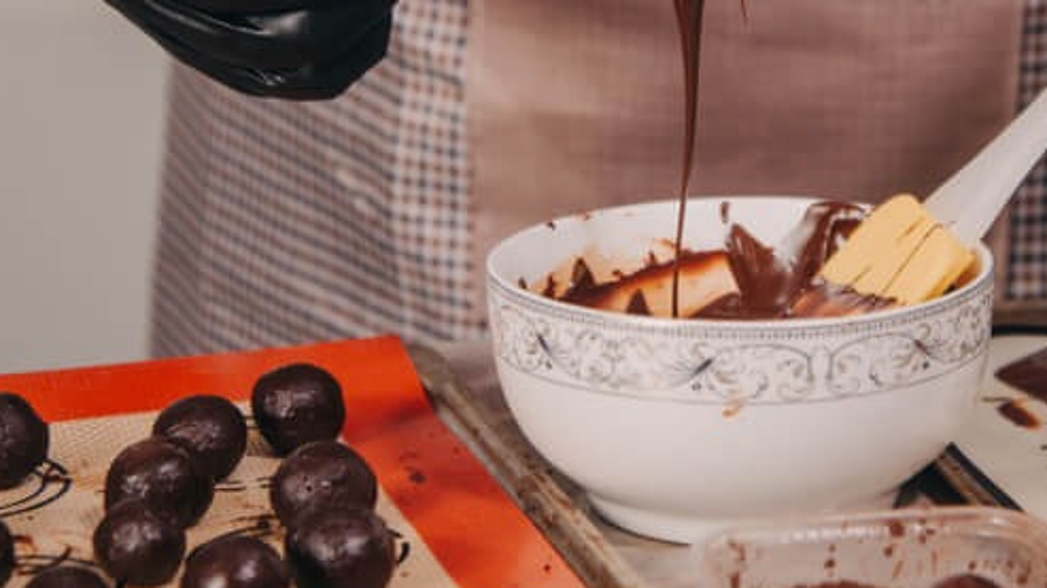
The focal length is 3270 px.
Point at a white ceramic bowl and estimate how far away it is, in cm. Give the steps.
Position in the image: (725, 381)
Edges: (495, 347), (967, 414)
Apparent span = √((967 - 495)² + (414 - 347)²) = 477 px
True span ≈ 12.3 cm
Depth = focal length × true span / apparent span = 3270 × 12.3 / 477 = 84.3 cm
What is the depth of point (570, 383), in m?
0.843
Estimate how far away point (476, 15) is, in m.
1.096
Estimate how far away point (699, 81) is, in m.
1.084
